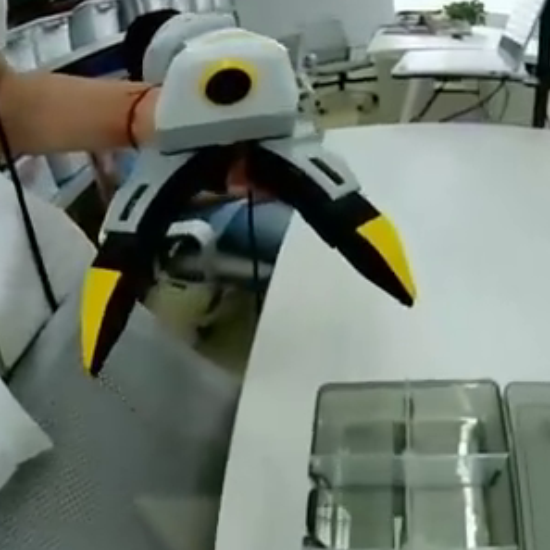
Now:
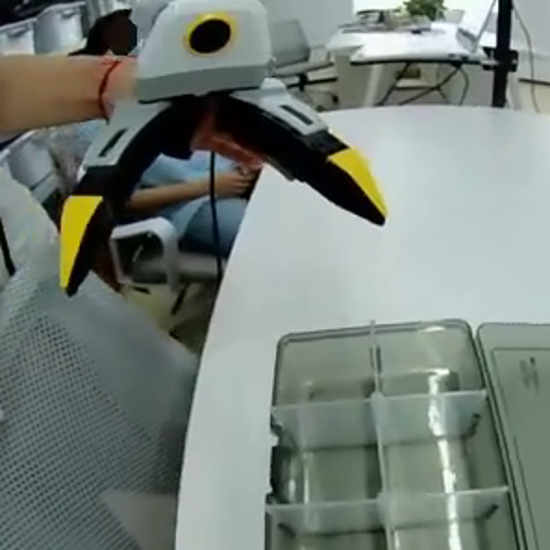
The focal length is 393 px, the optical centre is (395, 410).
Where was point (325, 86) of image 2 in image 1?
[365, 85]
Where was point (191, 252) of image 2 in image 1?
[228, 254]
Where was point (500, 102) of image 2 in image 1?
[541, 121]
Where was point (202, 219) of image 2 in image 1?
[239, 222]
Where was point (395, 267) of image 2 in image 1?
[431, 308]
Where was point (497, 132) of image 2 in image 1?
[533, 163]
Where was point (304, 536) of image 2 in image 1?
out of view
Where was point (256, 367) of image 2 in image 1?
[294, 403]
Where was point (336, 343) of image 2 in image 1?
[372, 393]
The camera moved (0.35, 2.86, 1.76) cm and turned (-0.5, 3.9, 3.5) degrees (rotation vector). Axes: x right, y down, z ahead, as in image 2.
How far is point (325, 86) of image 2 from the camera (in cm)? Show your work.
In image 1: (365, 85)
Lens distortion: too large to triangulate
Depth ≈ 289.1 cm
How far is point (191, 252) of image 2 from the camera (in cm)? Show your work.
In image 1: (228, 254)
Lens distortion: too large to triangulate
Depth ≈ 87.9 cm
